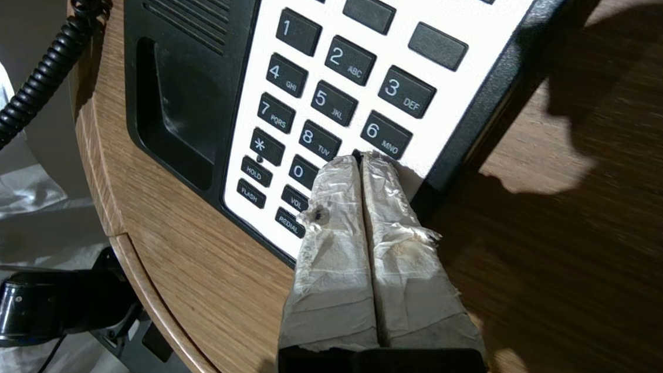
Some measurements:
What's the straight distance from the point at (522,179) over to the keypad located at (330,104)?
It's about 0.077 m.
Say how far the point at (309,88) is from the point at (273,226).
I'd say 0.063 m.
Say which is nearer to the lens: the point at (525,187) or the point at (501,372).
I'd say the point at (525,187).
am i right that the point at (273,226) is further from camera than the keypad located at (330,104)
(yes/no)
Yes
